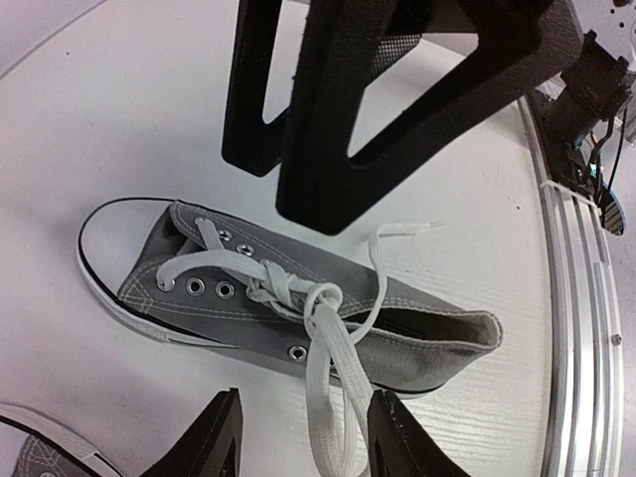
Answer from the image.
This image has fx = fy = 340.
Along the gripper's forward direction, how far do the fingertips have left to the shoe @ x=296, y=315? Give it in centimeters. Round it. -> The shoe @ x=296, y=315: 6 cm.
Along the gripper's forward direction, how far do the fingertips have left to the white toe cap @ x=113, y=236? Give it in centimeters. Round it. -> The white toe cap @ x=113, y=236: 9 cm.
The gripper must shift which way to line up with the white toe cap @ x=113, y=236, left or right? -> That's left.
